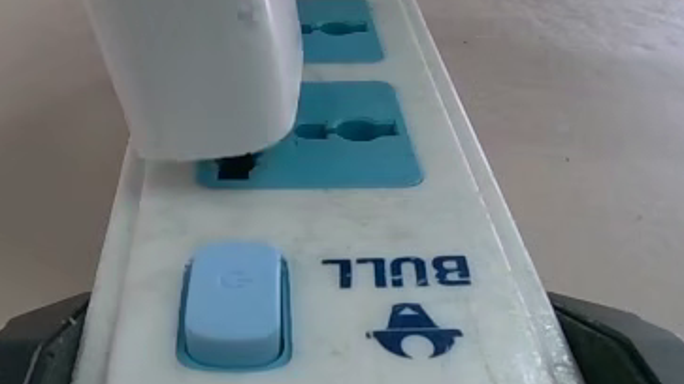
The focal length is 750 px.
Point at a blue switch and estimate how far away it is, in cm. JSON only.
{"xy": [234, 288], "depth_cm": 8.5}
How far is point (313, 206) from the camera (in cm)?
10.1
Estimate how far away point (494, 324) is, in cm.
8.5
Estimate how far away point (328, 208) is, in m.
0.10
